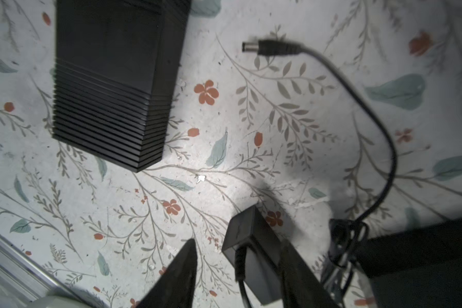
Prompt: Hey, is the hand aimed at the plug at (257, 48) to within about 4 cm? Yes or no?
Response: No

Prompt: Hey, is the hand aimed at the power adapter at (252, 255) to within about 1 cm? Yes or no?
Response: No

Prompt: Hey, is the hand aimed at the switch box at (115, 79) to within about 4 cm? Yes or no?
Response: No

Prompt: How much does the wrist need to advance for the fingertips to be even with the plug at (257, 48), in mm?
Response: About 65 mm

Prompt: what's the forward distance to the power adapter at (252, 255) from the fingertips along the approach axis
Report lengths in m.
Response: About 0.008 m

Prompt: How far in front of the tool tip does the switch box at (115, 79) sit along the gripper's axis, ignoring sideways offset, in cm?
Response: About 4.9 cm

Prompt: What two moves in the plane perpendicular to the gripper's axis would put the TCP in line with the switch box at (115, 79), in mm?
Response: Left: 72 mm; up: 76 mm

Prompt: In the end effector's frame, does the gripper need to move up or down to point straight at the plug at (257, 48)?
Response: Up

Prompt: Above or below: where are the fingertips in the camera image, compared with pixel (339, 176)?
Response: Below

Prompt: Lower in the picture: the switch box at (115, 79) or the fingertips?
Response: The fingertips

